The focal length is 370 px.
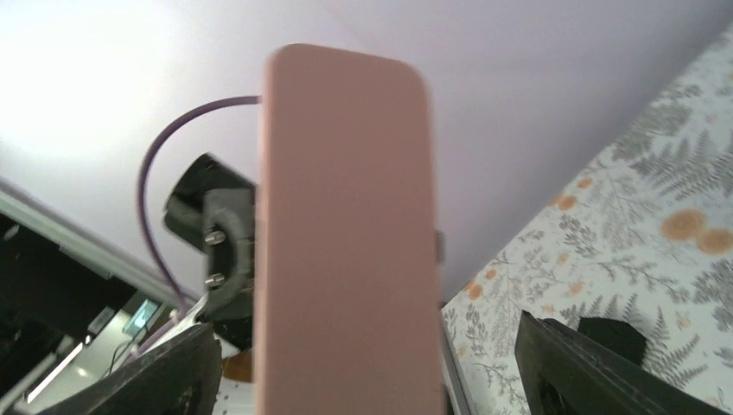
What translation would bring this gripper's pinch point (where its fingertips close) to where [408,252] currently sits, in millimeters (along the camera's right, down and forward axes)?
(15, -16, 64)

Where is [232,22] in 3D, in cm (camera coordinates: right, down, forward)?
(-20.5, -28.6, 55.7)

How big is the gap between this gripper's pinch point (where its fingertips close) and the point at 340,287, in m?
0.056

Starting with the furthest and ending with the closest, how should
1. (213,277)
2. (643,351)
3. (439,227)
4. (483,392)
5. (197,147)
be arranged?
1. (439,227)
2. (197,147)
3. (483,392)
4. (643,351)
5. (213,277)

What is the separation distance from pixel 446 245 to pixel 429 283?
56.4cm

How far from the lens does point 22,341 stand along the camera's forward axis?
335.9cm

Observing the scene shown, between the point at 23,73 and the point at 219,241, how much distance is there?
66.0cm

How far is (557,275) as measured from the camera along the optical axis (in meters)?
0.505

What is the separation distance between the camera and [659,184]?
45.9cm

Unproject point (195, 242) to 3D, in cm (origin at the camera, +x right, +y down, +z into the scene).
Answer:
(-13.8, 2.5, 29.5)

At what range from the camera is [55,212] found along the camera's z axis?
26.55 inches

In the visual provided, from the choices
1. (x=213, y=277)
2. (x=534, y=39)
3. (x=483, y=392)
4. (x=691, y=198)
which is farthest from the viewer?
(x=534, y=39)

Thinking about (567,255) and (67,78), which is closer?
(567,255)

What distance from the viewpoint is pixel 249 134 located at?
622 millimetres

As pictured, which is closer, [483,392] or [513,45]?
[483,392]

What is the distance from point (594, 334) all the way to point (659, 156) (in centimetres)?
27.3

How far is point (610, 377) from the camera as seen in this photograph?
0.210 feet

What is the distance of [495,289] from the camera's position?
590 millimetres

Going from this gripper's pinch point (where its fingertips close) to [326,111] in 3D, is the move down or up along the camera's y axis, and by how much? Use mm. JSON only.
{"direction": "up", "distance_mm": 76}

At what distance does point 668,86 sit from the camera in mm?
547

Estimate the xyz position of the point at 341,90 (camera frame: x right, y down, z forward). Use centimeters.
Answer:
(-1.1, -5.1, 15.5)

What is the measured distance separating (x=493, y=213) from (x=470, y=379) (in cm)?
29.5

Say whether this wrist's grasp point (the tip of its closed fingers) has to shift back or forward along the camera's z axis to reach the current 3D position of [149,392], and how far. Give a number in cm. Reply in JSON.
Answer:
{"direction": "back", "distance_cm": 2.7}

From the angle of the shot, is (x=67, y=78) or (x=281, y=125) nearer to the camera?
(x=281, y=125)

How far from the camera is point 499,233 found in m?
0.696

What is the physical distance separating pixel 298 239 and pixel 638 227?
1.523 ft

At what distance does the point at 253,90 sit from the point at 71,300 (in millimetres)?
581
